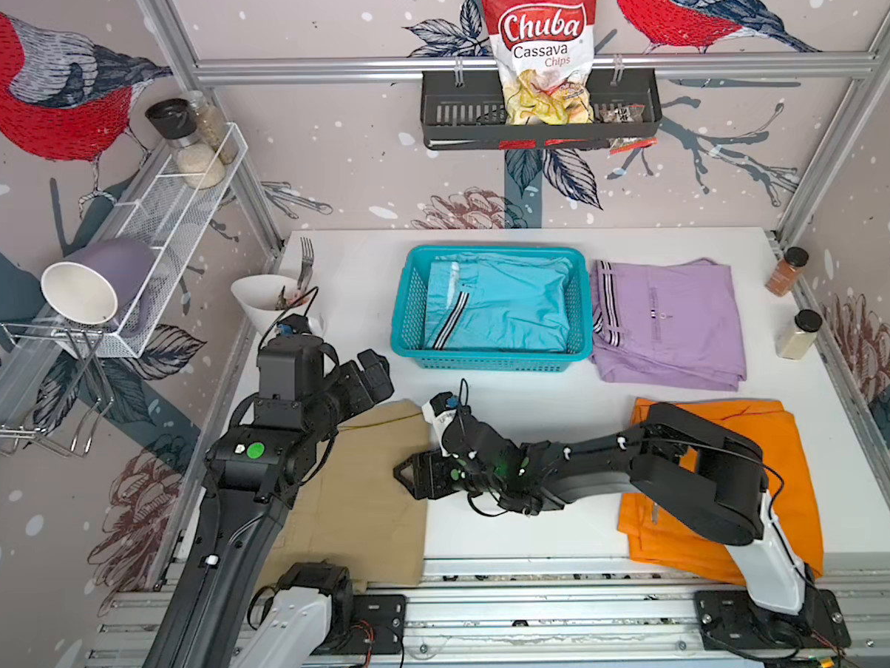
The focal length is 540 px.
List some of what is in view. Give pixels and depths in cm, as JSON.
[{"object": "metal wire mug holder", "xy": [16, 383], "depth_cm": 59.0}, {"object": "red cassava chips bag", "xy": [540, 26], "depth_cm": 81.5}, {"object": "black lidded jar", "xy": [176, 120], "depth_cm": 79.3}, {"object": "lilac mug on rack", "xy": [92, 286], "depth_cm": 62.1}]
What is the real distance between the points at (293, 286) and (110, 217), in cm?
32.1
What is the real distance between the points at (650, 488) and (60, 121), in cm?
84.4
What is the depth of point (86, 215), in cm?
75.1
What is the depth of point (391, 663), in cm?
70.9
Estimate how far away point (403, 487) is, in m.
0.821
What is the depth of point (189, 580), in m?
0.433
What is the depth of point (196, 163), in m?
0.842
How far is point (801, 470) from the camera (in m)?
0.863
